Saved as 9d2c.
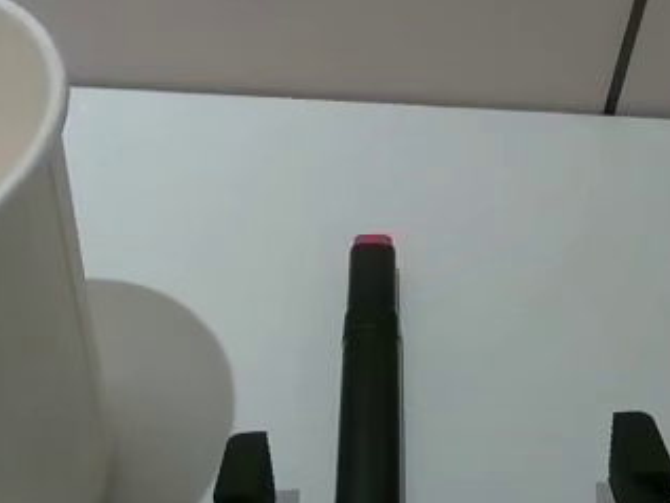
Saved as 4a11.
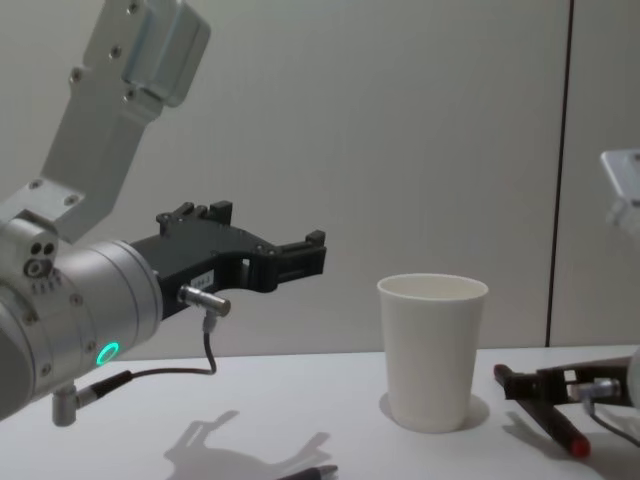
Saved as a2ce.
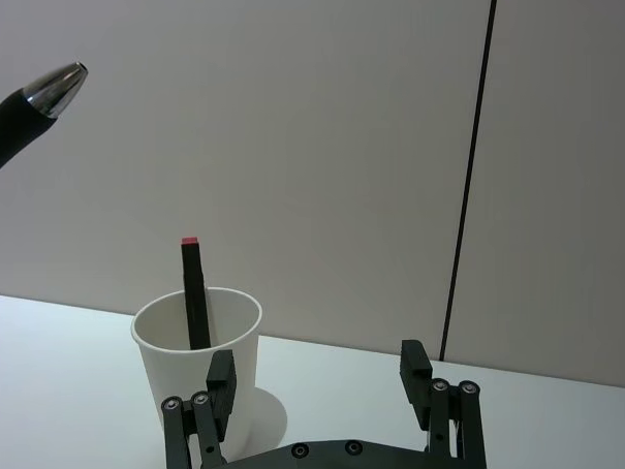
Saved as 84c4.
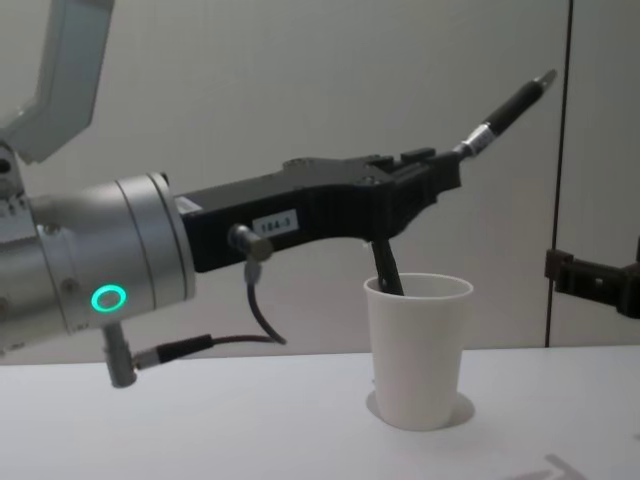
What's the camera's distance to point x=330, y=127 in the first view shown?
Approximately 31cm
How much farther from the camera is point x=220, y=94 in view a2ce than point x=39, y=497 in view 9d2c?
21cm
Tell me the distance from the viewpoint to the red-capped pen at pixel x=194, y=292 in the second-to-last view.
Approximately 31cm
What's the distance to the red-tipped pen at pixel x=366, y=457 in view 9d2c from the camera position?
Approximately 20cm
